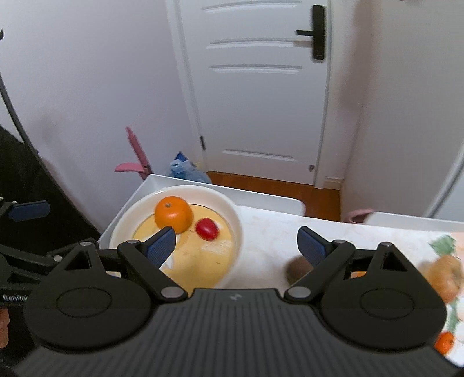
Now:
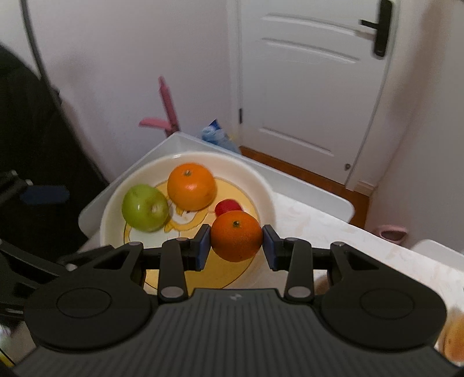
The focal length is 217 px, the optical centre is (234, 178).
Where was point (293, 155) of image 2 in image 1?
[259, 169]
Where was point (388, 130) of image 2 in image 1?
[342, 126]
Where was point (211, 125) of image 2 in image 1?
[177, 158]
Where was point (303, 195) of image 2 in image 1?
[260, 203]
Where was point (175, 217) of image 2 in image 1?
hidden
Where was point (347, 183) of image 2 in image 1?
[315, 183]
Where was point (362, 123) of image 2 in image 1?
[315, 125]
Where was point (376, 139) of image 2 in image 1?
[333, 136]
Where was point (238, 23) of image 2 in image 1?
[185, 56]
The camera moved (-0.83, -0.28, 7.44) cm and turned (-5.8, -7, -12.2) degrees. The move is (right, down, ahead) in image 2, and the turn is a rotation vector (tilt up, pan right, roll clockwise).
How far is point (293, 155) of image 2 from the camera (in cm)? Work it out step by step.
Match in image 1: (259, 169)
Lens distortion: small
Without the rotation = (259, 169) rotated by (5.8, 7, 12.2) degrees = (290, 155)
Parallax in x = 290 - 293 = -3 px, too small to triangulate
Depth by eye ~ 135.5 cm
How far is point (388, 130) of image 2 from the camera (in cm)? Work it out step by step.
Match in image 1: (342, 126)
Lens distortion: too large to triangulate
Depth by eye ~ 87.2 cm
